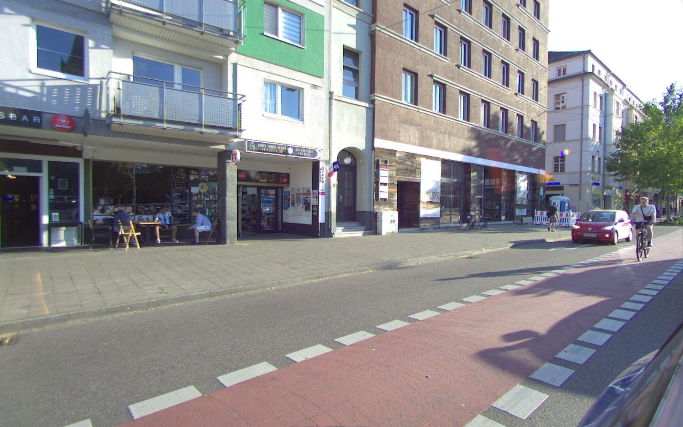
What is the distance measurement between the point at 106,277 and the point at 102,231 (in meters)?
5.94

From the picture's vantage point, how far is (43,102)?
29.0 feet

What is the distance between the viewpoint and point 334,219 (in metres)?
15.0

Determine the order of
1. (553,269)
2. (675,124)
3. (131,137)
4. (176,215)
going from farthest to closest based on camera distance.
(675,124) > (176,215) > (131,137) > (553,269)

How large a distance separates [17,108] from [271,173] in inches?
345

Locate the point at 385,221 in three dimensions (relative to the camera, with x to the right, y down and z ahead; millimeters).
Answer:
(2277, 538, 16404)

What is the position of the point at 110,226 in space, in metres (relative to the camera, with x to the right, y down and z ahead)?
(-6.78, 0.48, 10.55)

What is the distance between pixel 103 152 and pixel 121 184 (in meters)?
8.67

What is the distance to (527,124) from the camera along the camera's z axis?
26740 mm

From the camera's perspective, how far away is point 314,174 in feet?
48.3

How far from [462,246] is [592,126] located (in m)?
35.0

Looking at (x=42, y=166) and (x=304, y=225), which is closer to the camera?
(x=42, y=166)

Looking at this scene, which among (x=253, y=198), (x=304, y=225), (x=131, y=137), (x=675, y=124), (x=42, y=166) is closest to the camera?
(x=131, y=137)

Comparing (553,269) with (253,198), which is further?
(253,198)

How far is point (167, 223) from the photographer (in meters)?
12.6

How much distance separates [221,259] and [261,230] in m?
7.22

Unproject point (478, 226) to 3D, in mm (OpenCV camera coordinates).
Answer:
(8532, 983, 21204)

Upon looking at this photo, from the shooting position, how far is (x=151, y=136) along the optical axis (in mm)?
10425

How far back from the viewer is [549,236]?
16.6 m

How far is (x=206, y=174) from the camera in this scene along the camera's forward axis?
13977 mm

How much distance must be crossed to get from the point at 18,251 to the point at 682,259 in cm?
1847

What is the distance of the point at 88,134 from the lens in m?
9.67

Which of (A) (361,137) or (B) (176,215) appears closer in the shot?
(B) (176,215)
